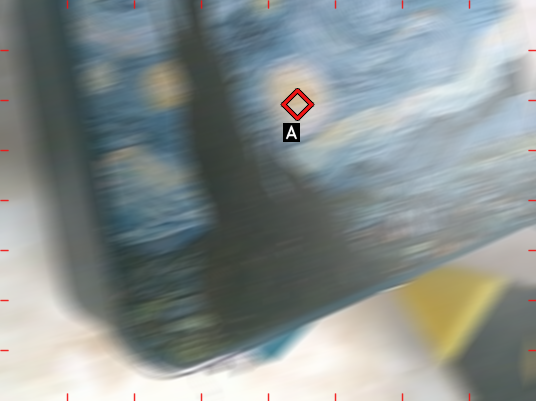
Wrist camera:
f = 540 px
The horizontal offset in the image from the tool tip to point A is 1 cm right.
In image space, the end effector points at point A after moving up.
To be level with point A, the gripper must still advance 7 cm.
